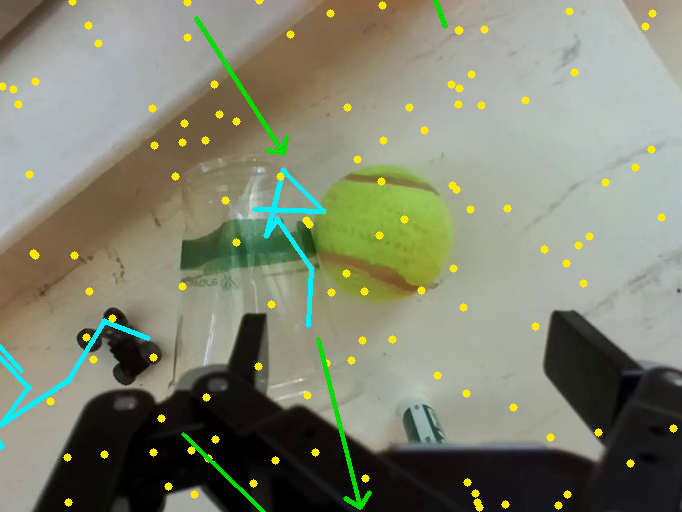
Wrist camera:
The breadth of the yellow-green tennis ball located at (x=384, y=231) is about 5.8 centimeters.
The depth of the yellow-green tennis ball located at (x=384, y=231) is 21.0 centimeters.
